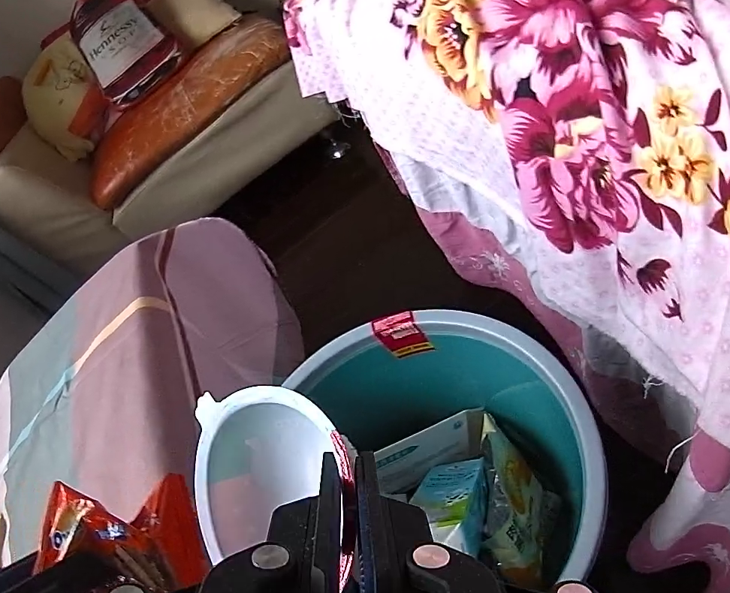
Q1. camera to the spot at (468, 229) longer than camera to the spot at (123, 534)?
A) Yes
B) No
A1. A

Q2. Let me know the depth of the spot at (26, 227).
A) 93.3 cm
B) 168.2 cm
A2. A

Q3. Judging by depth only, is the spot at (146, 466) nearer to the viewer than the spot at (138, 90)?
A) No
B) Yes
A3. B

